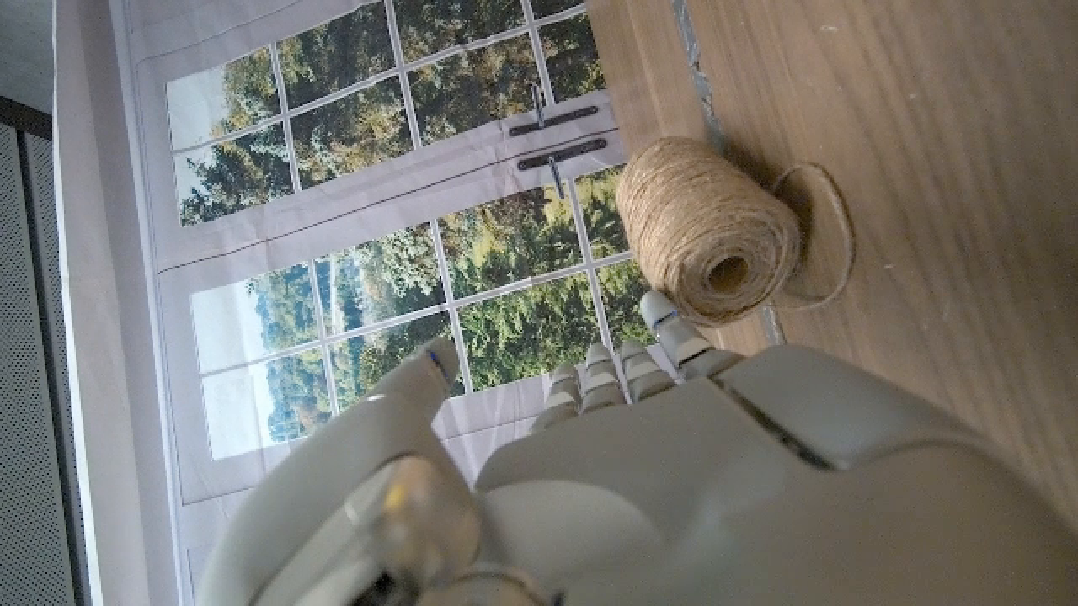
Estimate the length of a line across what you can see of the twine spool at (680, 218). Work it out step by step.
True size ≈ 10.0 cm
Edges: (624, 174), (774, 291)
Apparent size = sqrt((774 - 624)^2 + (291 - 174)^2) = 190 px
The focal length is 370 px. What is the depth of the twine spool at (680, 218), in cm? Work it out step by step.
Depth = focal length * true size / apparent size = 370 * 10.0 / 190 = 19.5 cm
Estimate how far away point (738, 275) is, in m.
0.192
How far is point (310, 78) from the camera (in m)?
0.583
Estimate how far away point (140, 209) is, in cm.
60.6
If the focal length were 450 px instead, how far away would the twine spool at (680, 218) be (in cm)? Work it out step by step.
Depth = focal length * true size / apparent size = 450 * 10.0 / 190 = 23.7 cm
